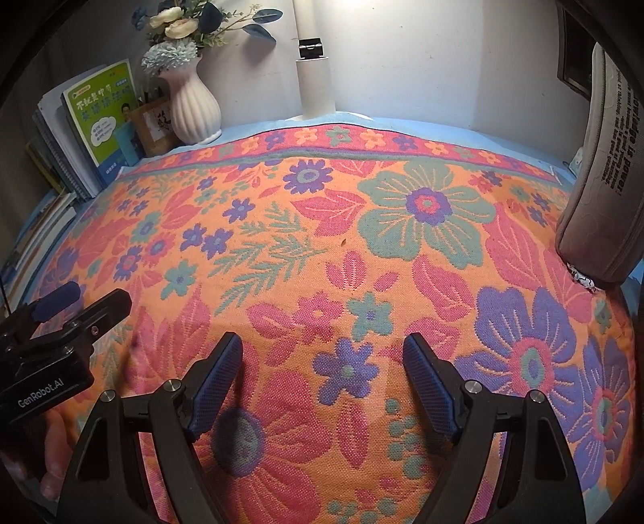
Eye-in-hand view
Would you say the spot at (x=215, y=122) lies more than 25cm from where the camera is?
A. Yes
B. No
A. Yes
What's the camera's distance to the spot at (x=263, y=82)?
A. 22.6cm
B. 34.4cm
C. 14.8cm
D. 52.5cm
B. 34.4cm
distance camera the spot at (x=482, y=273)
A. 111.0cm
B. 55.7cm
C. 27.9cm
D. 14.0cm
D. 14.0cm
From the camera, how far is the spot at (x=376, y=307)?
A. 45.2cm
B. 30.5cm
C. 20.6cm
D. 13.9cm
D. 13.9cm
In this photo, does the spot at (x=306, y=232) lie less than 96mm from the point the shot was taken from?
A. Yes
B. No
B. No
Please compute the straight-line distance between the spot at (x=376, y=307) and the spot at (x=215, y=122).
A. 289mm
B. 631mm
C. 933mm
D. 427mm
D. 427mm
